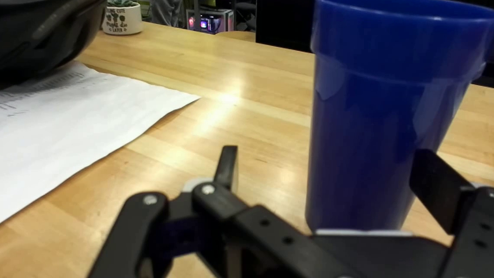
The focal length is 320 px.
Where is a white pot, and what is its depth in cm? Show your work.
Location: (123, 18)
Edges: (120, 7), (123, 34)
Span in the image = √((123 − 120)² + (34 − 7)²) = 27 px
Actual span ≈ 5.6 cm
Depth = focal length × actual span / span in the image = 320 × 5.6 / 27 = 66.4 cm
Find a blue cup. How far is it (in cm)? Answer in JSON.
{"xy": [400, 45], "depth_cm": 13.1}
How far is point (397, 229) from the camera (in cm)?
19.7
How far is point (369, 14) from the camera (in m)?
0.13
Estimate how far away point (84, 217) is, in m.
0.22
